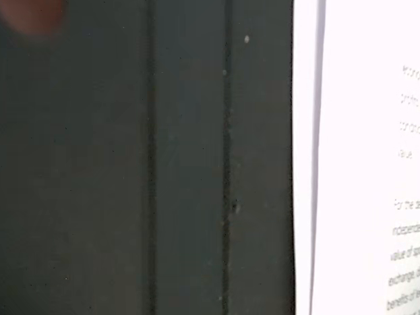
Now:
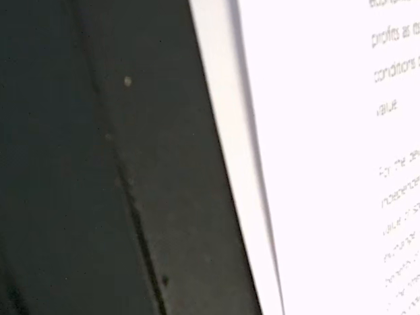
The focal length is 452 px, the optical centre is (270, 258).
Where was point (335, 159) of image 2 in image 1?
[357, 239]
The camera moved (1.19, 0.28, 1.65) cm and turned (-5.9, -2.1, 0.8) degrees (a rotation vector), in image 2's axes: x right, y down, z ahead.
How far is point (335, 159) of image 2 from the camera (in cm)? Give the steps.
In image 1: (357, 239)
Lens distortion: small, but non-square pixels can throw off triangulation
Depth ≈ 9.1 cm
